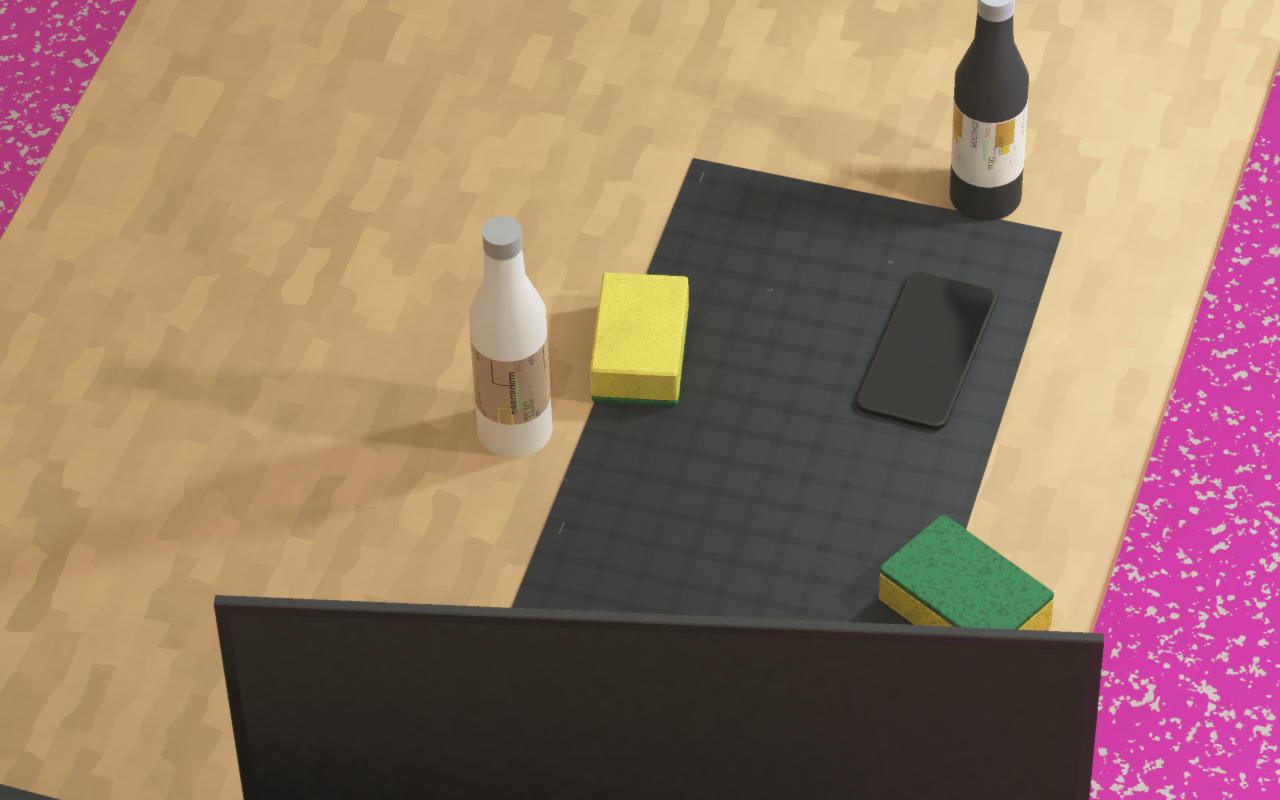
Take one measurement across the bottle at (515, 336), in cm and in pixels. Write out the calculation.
Physical span ≈ 5.9 cm
Opposite edges: (470, 339), (546, 334)
Apparent span = sqrt((546 - 470)^2 + (339 - 334)^2) = 76 px
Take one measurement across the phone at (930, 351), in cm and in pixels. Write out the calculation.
Physical span ≈ 7.6 cm
Opposite edges: (884, 333), (969, 367)
Apparent span = sqrt((969 - 884)^2 + (367 - 333)^2) = 92 px
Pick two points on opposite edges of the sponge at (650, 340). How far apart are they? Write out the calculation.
Physical span ≈ 7.2 cm
Opposite edges: (595, 334), (684, 344)
Apparent span = sqrt((684 - 595)^2 + (344 - 334)^2) = 90 px
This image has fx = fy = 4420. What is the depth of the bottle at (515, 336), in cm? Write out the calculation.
Distance = focal length * physical span / apparent span = 4420 * 5.9 / 76 = 343.1 cm
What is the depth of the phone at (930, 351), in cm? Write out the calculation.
Distance = focal length * physical span / apparent span = 4420 * 7.6 / 92 = 365.1 cm
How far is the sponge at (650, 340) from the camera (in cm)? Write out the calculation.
Distance = focal length * physical span / apparent span = 4420 * 7.2 / 90 = 353.6 cm
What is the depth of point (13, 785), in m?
3.302
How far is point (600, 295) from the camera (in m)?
3.559
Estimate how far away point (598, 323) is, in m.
3.538
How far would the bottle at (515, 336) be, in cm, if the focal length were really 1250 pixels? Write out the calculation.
Distance = focal length * physical span / apparent span = 1250 * 5.9 / 76 = 97.0 cm
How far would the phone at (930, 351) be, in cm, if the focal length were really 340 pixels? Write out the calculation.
Distance = focal length * physical span / apparent span = 340 * 7.6 / 92 = 28.1 cm
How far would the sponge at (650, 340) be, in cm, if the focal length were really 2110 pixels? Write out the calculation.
Distance = focal length * physical span / apparent span = 2110 * 7.2 / 90 = 168.8 cm
